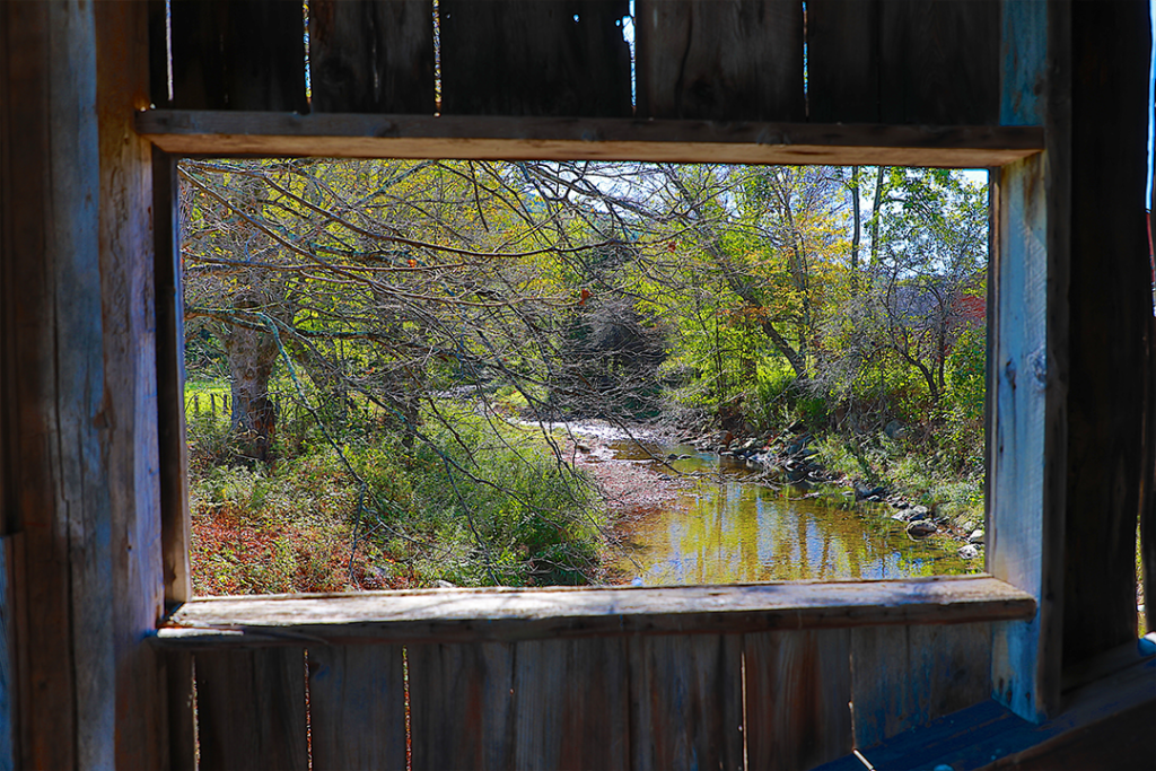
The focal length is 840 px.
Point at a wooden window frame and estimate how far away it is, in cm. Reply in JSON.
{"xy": [712, 603], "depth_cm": 115.1}
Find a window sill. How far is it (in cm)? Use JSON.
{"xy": [584, 611], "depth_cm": 113.3}
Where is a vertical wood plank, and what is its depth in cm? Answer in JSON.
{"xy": [1028, 432], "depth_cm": 117.4}
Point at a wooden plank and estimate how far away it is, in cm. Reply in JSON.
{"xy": [580, 138], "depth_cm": 109.1}
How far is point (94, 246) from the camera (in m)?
1.008
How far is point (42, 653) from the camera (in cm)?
100.0
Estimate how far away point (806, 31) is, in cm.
116.5
